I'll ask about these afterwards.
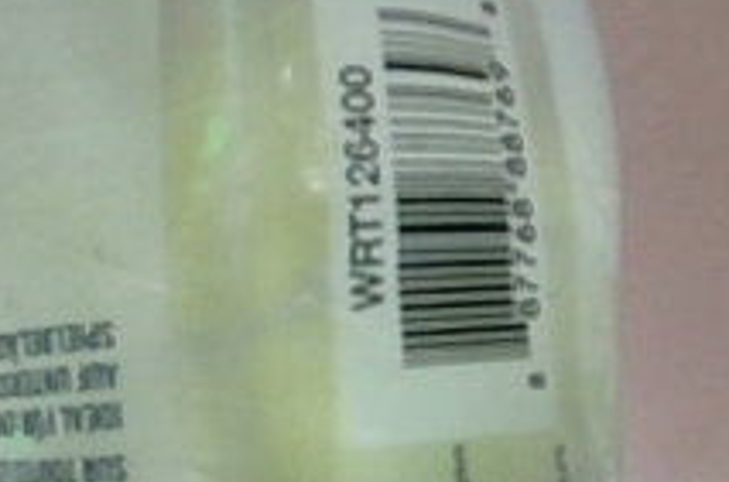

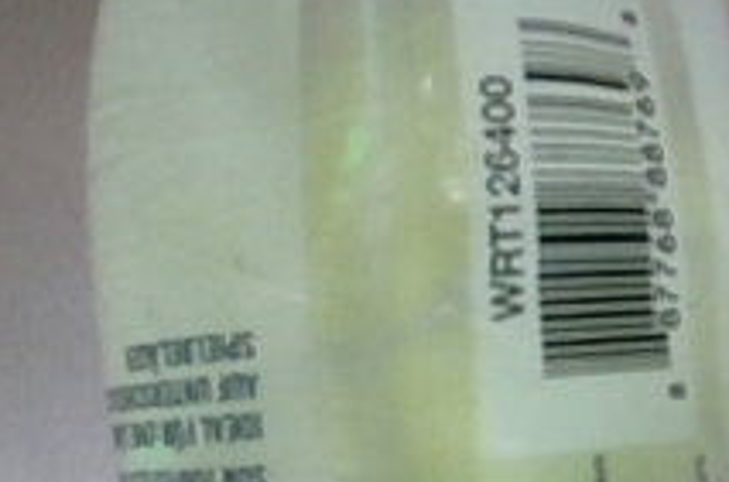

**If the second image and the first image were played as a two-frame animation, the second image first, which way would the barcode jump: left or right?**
left

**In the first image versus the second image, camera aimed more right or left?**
right

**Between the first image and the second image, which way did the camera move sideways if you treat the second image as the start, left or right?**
right

